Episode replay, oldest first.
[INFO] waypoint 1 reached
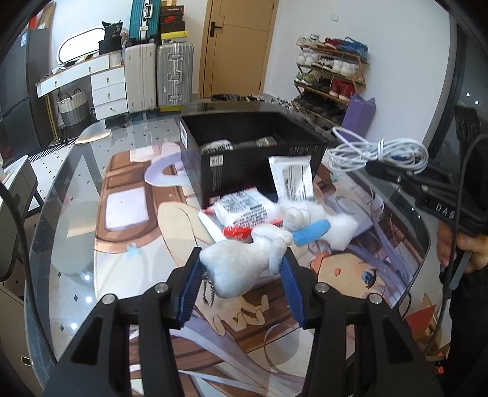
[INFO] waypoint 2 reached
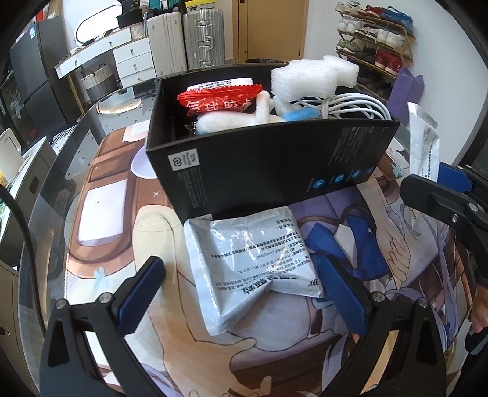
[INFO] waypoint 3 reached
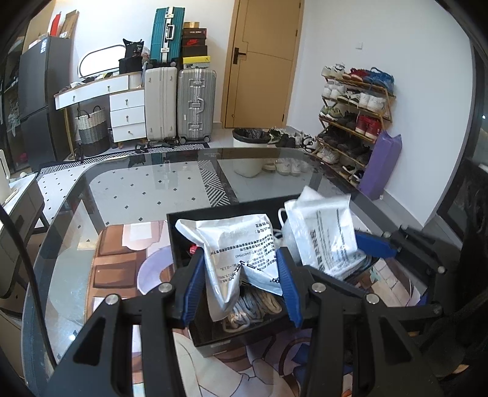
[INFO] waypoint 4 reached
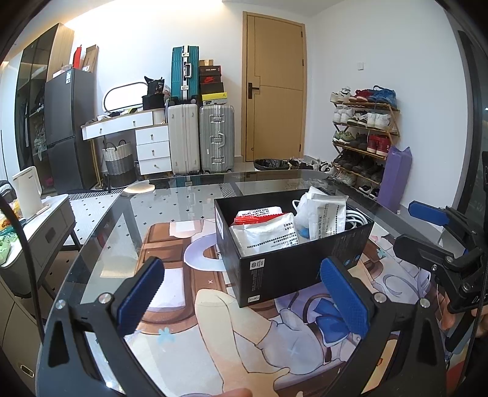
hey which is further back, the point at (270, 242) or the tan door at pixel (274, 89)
tan door at pixel (274, 89)

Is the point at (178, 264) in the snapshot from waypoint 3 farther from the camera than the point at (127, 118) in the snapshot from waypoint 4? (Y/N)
N

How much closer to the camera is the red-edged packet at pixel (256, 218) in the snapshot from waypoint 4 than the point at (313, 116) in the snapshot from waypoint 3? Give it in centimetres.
175.8

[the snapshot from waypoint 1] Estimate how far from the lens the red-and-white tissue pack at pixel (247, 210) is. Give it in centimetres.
16.3

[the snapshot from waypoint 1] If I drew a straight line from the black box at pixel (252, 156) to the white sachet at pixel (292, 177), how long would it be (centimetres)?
5.7

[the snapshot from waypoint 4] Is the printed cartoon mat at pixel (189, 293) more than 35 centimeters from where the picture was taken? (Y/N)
N

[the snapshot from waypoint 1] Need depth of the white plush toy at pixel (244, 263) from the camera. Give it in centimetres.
10.6

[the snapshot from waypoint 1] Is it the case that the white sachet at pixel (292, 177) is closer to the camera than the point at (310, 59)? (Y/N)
Y

